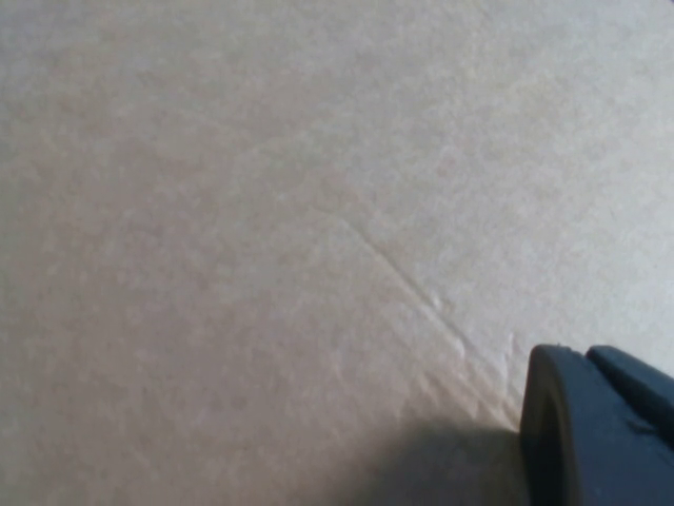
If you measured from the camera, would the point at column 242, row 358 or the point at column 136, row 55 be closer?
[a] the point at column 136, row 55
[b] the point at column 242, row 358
b
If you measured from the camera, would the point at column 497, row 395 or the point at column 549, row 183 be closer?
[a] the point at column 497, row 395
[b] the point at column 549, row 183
a
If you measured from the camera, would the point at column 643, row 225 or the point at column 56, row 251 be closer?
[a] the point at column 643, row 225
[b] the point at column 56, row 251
b
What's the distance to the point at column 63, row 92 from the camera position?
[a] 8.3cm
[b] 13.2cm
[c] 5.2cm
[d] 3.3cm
b
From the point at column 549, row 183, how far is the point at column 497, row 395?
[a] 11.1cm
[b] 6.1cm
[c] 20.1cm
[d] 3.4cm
b
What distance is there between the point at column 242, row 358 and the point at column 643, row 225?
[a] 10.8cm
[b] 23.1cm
a
